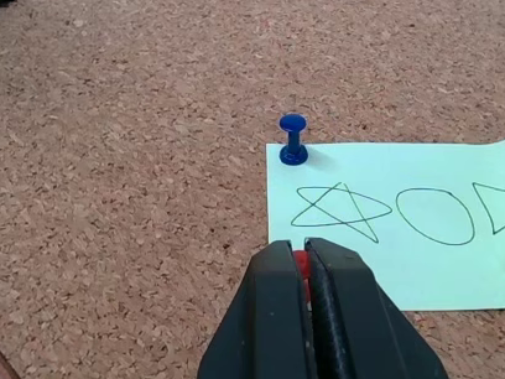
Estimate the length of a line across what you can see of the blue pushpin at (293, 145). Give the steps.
True span ≈ 1.3 cm
Edges: (292, 114), (294, 165)
Span in pixels = √((294 - 292)² + (165 - 114)²) = 51 px
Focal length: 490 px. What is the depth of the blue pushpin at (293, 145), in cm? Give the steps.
Depth = focal length · true span / span in pixels = 490 · 1.3 / 51 = 12.5 cm
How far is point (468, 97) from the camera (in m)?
0.149
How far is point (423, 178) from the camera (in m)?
0.127
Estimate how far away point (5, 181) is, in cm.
12.5
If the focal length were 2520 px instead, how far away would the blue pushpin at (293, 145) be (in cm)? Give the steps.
Depth = focal length · true span / span in pixels = 2520 · 1.3 / 51 = 64.2 cm
